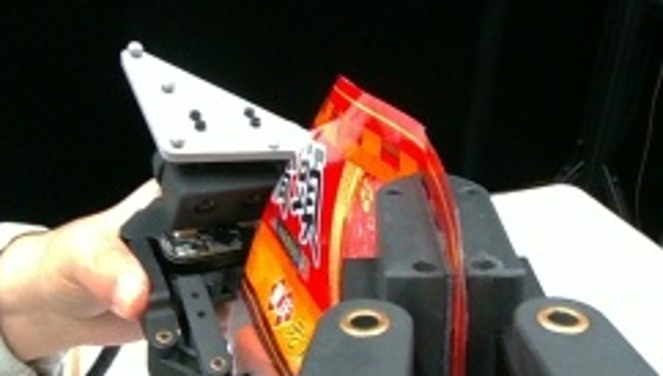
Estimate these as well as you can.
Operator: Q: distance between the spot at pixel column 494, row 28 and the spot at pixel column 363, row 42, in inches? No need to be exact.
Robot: roughly 14 in
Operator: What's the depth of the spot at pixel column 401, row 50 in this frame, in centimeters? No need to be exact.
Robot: roughly 136 cm
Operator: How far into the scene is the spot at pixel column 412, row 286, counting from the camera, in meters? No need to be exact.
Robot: roughly 0.08 m
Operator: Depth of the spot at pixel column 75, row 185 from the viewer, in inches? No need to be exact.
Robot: roughly 48 in
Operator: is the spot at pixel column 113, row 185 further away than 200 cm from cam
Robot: no
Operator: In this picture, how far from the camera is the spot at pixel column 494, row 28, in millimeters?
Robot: roughly 1417 mm
